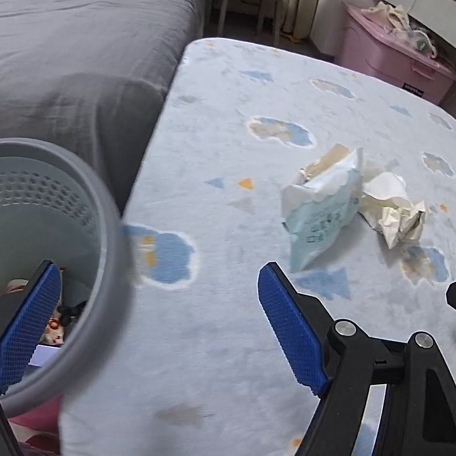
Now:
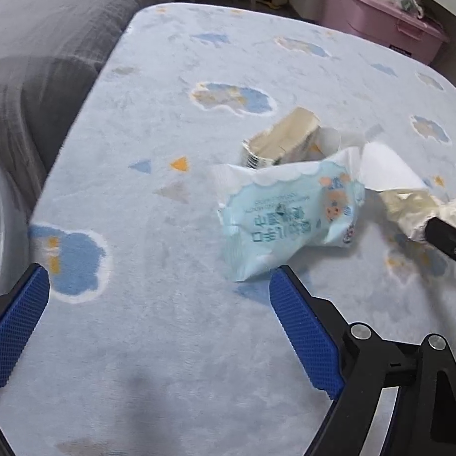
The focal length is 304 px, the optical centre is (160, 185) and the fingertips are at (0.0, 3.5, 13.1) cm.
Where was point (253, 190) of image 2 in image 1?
[311, 206]
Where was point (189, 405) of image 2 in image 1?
[265, 369]
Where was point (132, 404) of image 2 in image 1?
[221, 371]
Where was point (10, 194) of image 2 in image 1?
[110, 196]
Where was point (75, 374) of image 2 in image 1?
[174, 348]
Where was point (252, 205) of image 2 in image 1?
[310, 217]
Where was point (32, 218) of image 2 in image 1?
[125, 219]
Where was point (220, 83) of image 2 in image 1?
[270, 118]
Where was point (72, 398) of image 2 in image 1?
[171, 369]
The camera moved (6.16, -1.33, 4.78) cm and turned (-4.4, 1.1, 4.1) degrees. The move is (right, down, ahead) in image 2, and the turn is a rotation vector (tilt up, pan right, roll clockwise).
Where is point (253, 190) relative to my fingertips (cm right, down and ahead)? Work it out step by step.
Match in image 1: (311, 206)
Lens distortion: too large to triangulate
Depth by eye ≈ 16.4 cm
Right of the camera ≈ 5.2 cm
Down from the camera ≈ 0.3 cm
Offset = (right, down, depth) − fingertips = (5.2, 0.3, 16.4) − (0.0, 3.5, 13.1) = (5.2, -3.2, 3.3) cm
Between the fingers? no
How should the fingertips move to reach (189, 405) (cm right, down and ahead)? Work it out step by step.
Match in image 1: (265, 369)
Lens distortion: too large to triangulate
Depth by eye ≈ 13.6 cm
Right of the camera ≈ 1.6 cm
Down from the camera ≈ 12.2 cm
Offset = (right, down, depth) − fingertips = (1.6, 12.2, 13.6) − (0.0, 3.5, 13.1) = (1.6, 8.7, 0.5) cm
Between the fingers? no
